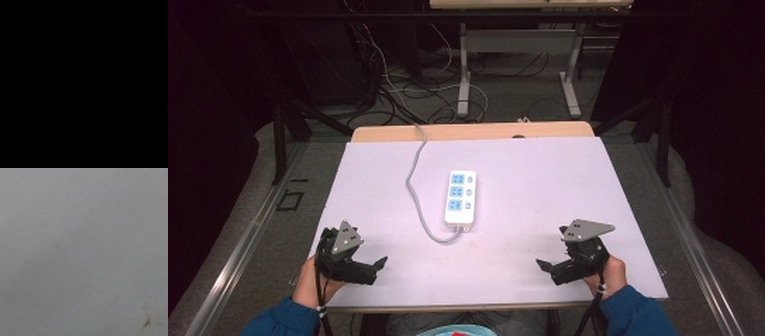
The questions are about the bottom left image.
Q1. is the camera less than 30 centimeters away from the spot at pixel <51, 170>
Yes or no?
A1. Yes

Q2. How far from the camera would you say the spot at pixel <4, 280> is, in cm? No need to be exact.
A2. 17 centimeters

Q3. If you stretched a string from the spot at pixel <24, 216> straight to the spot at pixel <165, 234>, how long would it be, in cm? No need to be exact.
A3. 7 centimeters

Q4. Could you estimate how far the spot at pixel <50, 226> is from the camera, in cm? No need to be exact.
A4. 18 centimeters

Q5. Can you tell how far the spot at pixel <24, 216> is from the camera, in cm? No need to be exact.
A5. 19 centimeters

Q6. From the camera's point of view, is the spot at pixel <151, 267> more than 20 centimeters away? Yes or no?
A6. No

